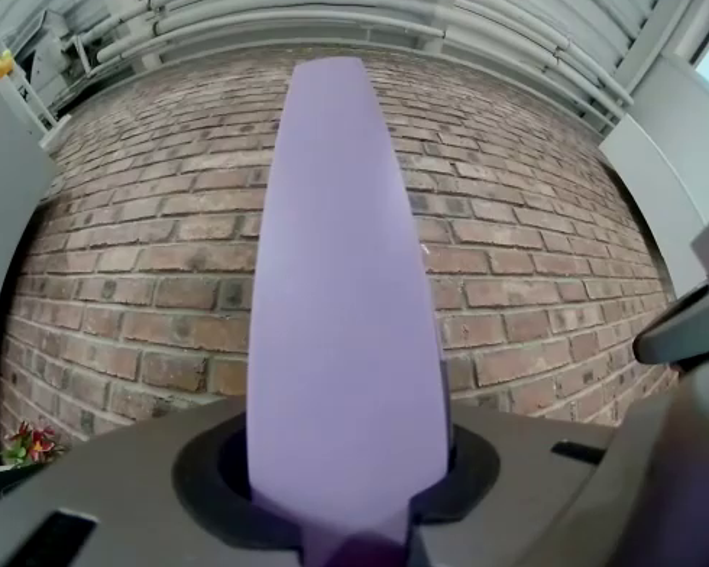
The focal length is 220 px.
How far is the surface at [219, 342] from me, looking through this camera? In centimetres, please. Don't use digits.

twenty-six centimetres

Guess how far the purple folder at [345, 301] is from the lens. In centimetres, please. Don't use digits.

seven centimetres

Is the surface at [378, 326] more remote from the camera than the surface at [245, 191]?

nope

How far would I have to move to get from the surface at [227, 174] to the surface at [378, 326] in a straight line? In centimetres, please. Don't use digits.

forty-six centimetres

